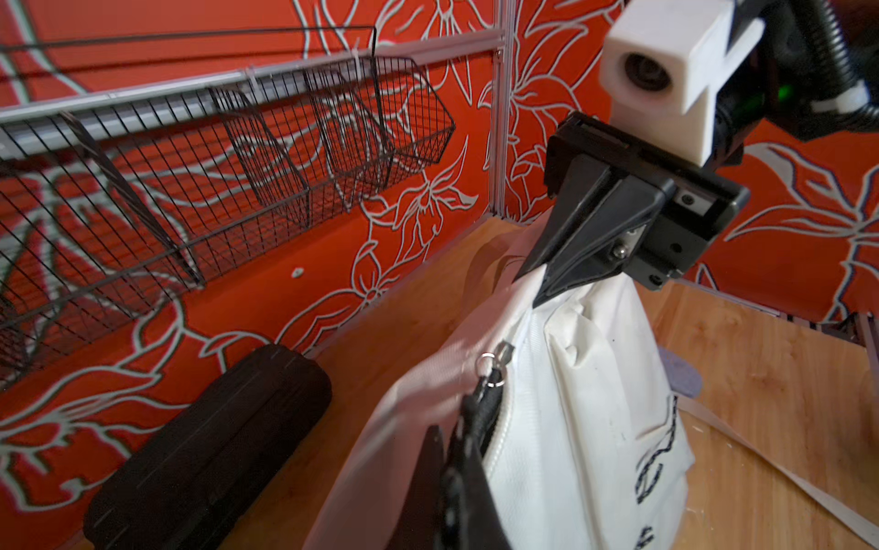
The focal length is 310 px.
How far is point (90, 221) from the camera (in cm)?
30.8
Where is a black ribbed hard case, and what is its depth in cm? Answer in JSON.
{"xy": [209, 448], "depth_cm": 36.4}
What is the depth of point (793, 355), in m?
0.48
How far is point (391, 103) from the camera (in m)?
0.53
